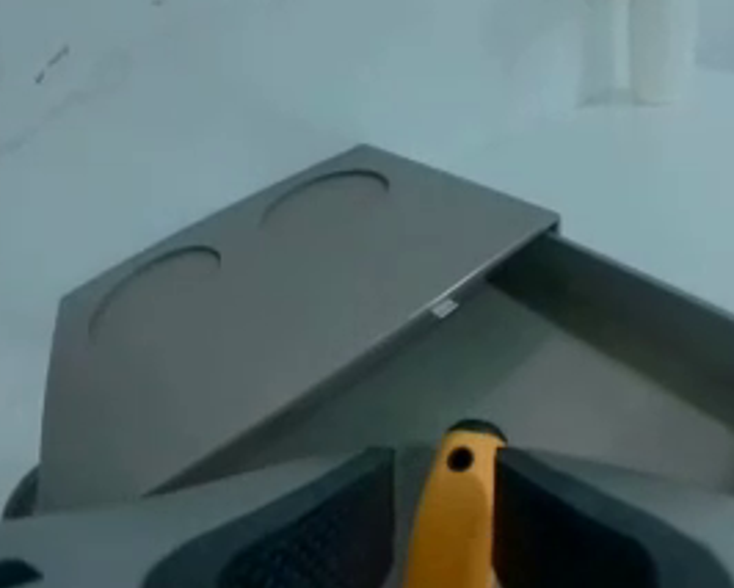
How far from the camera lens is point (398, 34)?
0.274 meters

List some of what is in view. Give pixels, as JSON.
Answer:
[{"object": "container", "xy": [691, 376]}, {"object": "screwdriver", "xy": [442, 581]}]

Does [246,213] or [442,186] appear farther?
[246,213]

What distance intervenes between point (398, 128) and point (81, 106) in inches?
8.65

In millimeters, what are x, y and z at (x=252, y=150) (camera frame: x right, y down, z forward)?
(-79, -95, 273)

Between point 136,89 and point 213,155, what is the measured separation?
0.063 meters

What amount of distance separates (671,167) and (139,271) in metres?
0.381

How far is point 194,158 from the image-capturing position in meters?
0.258

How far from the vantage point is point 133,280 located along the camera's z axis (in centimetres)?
24.3

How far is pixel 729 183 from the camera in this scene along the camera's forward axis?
0.223m

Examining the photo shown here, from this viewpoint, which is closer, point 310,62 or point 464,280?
point 464,280

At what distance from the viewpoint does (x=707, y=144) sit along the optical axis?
0.870 ft

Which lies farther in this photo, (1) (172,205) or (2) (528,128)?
(2) (528,128)

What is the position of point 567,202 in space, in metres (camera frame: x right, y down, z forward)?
(0.136, -0.061, 0.259)

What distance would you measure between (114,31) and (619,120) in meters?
0.420

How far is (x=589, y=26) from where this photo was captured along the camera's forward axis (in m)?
0.347

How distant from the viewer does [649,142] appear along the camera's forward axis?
0.963 ft

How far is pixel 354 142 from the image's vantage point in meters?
0.303
